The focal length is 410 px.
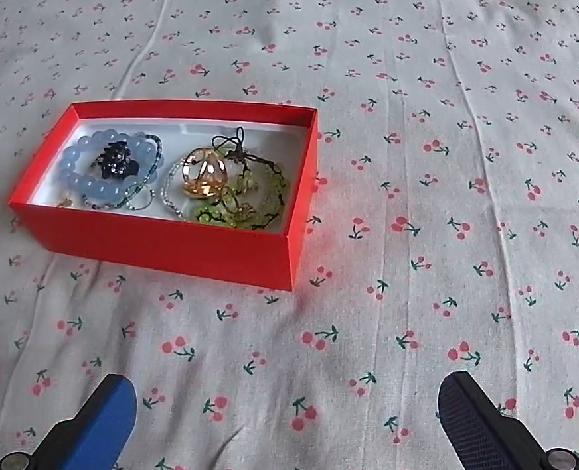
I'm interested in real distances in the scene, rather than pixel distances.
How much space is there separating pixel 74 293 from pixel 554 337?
295 millimetres

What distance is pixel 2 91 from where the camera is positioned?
352 mm

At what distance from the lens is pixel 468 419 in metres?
0.09

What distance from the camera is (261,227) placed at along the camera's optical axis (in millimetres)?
209

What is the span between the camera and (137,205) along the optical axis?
0.737 feet

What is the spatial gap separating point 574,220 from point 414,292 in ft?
0.46

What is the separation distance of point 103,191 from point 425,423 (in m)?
0.22

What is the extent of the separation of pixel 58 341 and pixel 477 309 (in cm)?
25.0

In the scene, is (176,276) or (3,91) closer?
(176,276)

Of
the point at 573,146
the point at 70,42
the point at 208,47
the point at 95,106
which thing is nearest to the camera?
the point at 95,106

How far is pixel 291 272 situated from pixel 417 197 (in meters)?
0.10

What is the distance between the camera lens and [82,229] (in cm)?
21.4

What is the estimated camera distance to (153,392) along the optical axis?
0.20 metres

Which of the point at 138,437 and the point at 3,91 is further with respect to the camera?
the point at 3,91

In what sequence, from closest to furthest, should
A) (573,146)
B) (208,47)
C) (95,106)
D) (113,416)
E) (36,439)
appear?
1. (113,416)
2. (36,439)
3. (95,106)
4. (573,146)
5. (208,47)

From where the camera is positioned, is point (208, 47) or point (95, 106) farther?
point (208, 47)

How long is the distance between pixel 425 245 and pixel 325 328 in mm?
80

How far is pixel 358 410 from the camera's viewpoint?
0.620ft

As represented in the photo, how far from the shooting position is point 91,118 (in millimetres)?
261

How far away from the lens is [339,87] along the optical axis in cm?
30.3

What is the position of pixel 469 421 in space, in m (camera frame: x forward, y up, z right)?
(0.085, -0.044, 0.044)

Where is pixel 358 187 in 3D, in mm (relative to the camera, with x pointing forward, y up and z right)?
(265, 32, 45)

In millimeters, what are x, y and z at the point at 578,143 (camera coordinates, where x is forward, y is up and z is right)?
(278, 83, 244)
